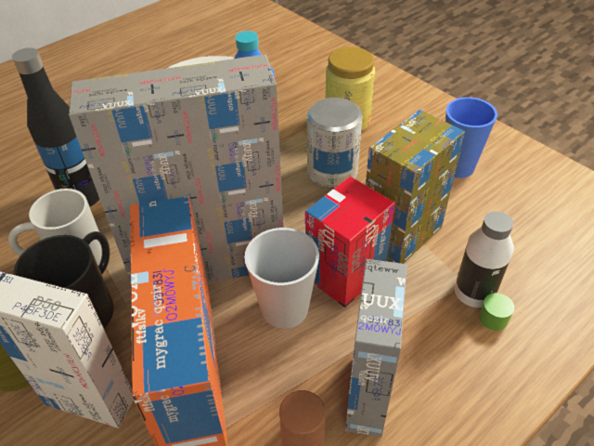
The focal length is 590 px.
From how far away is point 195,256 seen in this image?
55.9 cm

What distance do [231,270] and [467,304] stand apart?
28.7 centimetres

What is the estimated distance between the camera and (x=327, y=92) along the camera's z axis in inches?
35.30

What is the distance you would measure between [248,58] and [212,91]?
0.208ft

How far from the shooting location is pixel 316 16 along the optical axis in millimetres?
2711

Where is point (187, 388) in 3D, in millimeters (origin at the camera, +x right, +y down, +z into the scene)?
(-89, 133, 470)

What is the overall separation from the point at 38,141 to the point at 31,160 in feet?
0.608

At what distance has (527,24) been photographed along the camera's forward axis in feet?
8.582

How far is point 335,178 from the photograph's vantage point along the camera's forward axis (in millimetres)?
828

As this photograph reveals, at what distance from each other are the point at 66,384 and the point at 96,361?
0.176 feet

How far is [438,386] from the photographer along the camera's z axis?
636mm

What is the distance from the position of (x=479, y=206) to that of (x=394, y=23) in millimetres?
2035

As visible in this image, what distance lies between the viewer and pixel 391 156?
0.645m

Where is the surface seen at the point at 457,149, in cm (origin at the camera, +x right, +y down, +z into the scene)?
(18.5, -8.5, 68.3)

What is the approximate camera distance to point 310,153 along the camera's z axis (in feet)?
2.692

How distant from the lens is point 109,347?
0.553 m

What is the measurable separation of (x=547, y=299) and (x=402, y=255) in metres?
0.178

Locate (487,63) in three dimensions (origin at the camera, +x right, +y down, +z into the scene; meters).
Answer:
(0.776, -0.648, 2.412)
